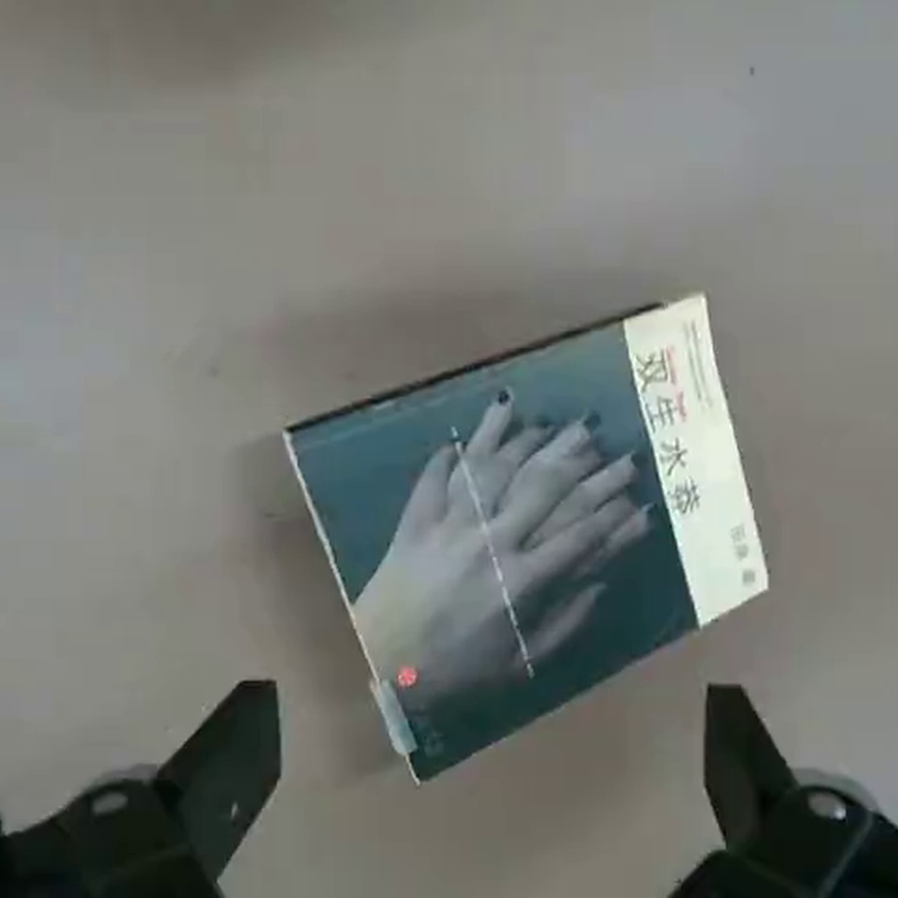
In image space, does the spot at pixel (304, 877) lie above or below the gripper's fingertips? The spot at pixel (304, 877) appears below the gripper's fingertips in the 2D image.
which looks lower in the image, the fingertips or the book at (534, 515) The fingertips are lower in the image.
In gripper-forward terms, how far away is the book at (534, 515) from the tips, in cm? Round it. 18 cm from the fingertips.
